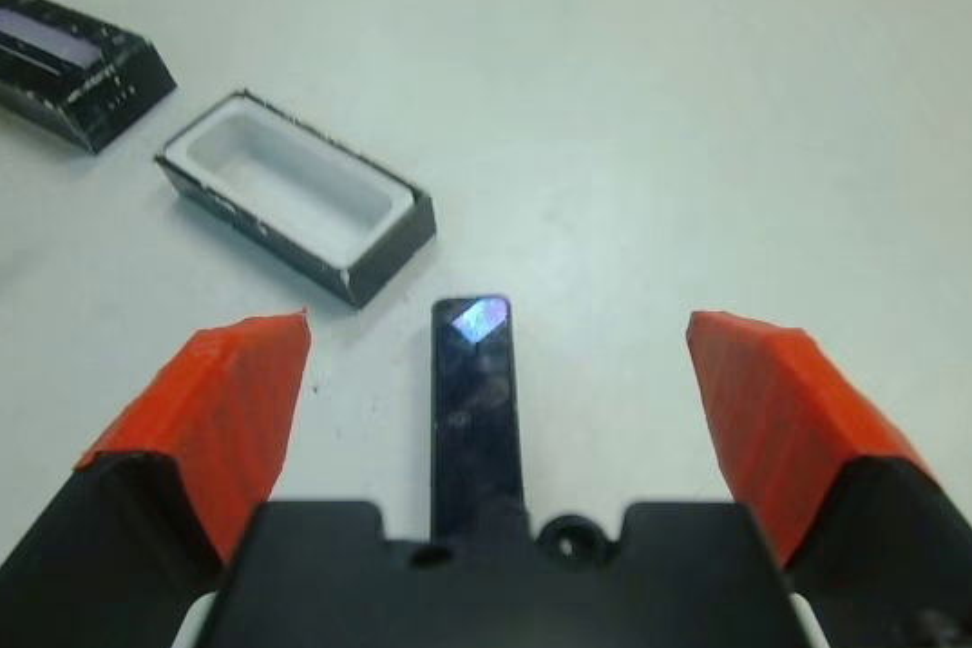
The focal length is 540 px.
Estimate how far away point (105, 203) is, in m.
0.226
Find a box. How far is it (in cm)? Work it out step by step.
Position in the image: (80, 75)
Opposite edges: (25, 115), (78, 12)
Apparent size = √((78 - 25)² + (115 - 12)²) = 116 px
Actual size ≈ 5.2 cm
Depth = focal length · actual size / apparent size = 540 · 5.2 / 116 = 24.2 cm
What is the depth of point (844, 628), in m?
0.077
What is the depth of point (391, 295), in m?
0.199
